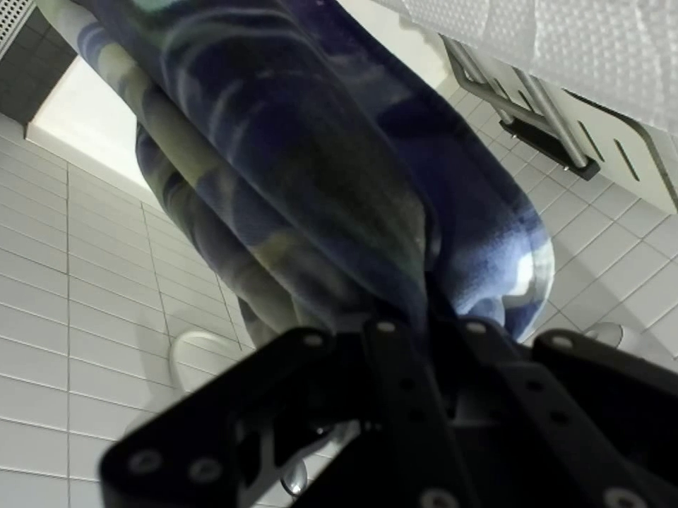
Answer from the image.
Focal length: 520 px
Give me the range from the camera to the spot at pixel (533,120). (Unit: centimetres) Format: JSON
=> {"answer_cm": 120.5}
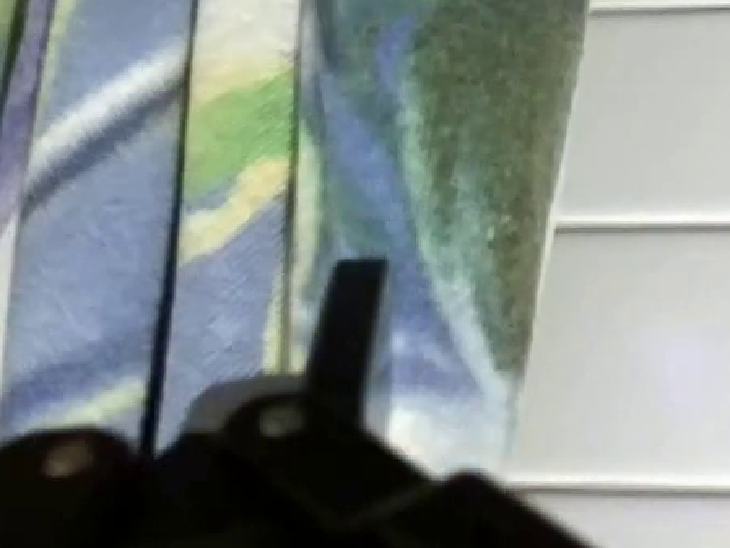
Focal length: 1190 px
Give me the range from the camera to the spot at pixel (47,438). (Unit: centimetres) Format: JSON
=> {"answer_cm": 11.3}
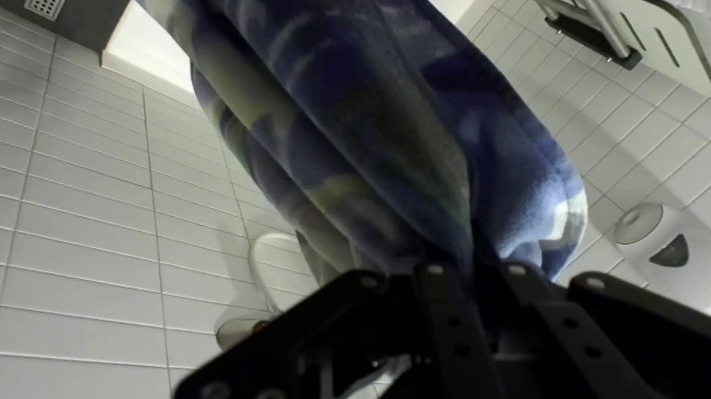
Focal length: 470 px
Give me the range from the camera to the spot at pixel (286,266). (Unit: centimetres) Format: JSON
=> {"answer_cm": 119.9}
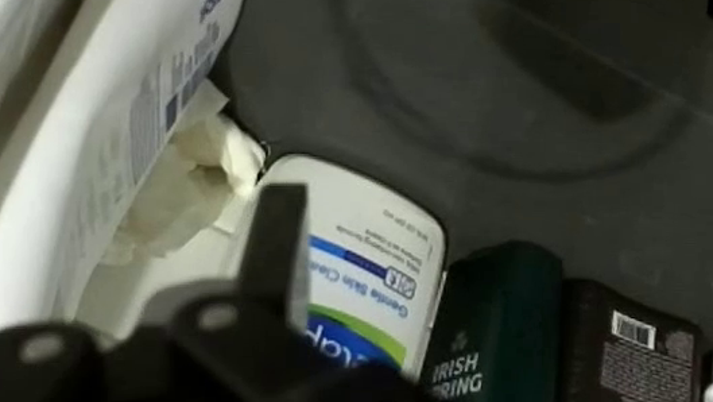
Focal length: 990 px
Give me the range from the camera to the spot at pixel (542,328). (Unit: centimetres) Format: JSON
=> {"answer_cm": 47.2}
